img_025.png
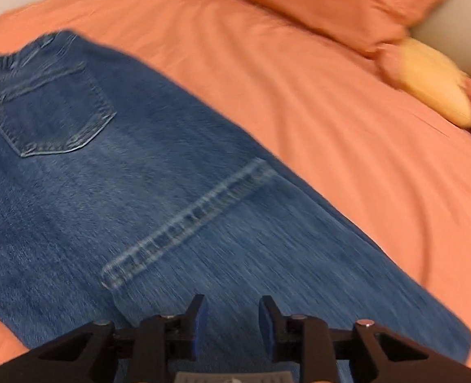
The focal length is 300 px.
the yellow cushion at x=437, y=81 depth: 20.2 inches.
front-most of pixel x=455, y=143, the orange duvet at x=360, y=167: The orange duvet at x=360, y=167.
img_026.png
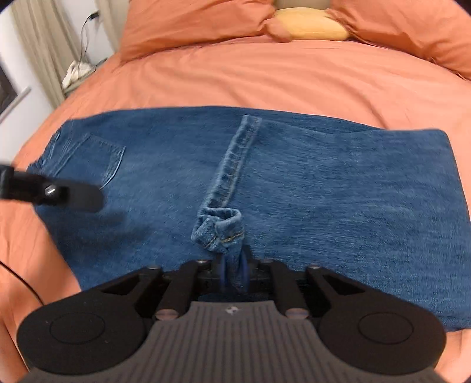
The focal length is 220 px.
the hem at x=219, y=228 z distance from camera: 5.5 inches.
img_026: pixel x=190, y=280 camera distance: 3.1 inches.
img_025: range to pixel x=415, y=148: 16.3 inches.
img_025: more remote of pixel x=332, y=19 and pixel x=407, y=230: Pixel x=332, y=19.
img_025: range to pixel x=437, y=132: 18.3 inches.
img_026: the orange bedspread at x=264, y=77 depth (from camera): 14.3 inches.
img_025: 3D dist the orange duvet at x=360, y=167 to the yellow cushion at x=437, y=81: 14.7 inches.
